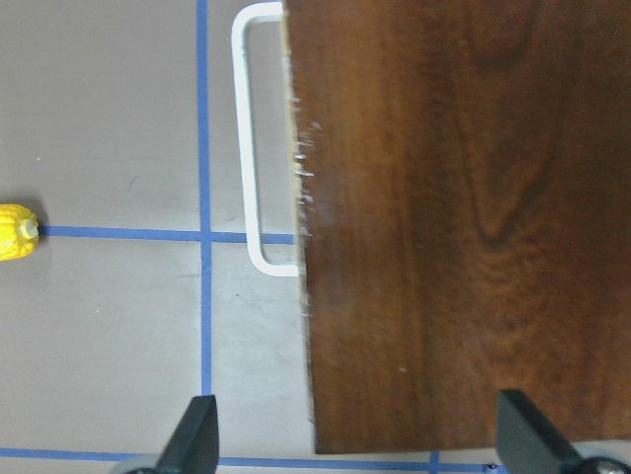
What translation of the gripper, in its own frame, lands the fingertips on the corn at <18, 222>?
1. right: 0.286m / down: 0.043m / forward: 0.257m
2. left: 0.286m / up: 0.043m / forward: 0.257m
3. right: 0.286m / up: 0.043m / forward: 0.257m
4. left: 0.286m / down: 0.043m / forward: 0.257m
2
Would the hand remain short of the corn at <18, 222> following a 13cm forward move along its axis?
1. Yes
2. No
1
